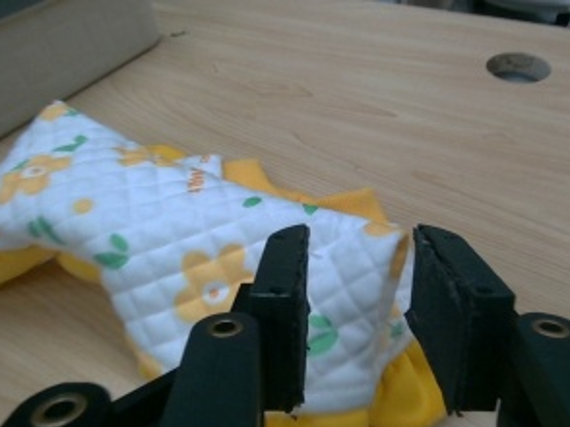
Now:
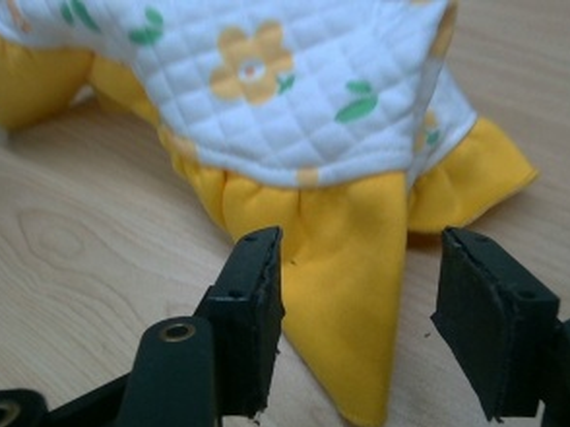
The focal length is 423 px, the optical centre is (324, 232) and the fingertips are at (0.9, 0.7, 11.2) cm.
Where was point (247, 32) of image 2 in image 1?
[210, 254]
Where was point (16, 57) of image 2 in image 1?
out of view
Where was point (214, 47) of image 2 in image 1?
[178, 270]
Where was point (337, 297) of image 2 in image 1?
out of view
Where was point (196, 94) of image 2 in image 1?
[161, 315]
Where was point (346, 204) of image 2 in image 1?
out of view
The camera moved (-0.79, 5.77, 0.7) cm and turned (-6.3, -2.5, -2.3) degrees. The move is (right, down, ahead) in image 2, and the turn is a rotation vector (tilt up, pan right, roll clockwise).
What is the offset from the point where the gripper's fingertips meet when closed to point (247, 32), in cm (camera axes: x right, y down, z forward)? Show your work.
Match in image 1: (210, 254)
Lens distortion: small
Corrected for the turn = (210, 254) rotated by (6.3, 2.5, 2.3) degrees = (230, 203)
Parallax in y = 203 − 32 = 171 px
Pixels from centre = 203 − 232 = -29 px
Depth = (focal length × move down − pixels from centre × move ahead) ÷ parallax = (423 × 5.77 − (-29) × 0.7) ÷ 171 = (2440.71 − (-20.3)) ÷ 171 = 2461.01 ÷ 171 = 14.4 cm
Right of the camera = (x − centre x) × depth ÷ focal length = (247 − 324) × 14.4 ÷ 423 = -2.6 cm
Down from the camera = (y − centre y) × depth ÷ focal length = (32 − 232) × 14.4 ÷ 423 = -6.8 cm
From the fingertips = (right, down, depth) − fingertips = (-2.6, -6.8, 14.4) − (0.9, 0.7, 11.2) = (-3.5, -7.5, 3.2) cm
Would closing now pinch that exact spot? no
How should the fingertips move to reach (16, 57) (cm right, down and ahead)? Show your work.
Match in image 1: out of view, so can't triangulate
Depth ≈ 17.8 cm
Right of the camera ≈ -13.1 cm
Down from the camera ≈ -7.5 cm
From the fingertips = (right, down, depth) − fingertips = (-13.1, -7.5, 17.8) − (0.9, 0.7, 11.2) = (-14.0, -8.2, 6.6) cm
Would closing now pinch that exact spot? no
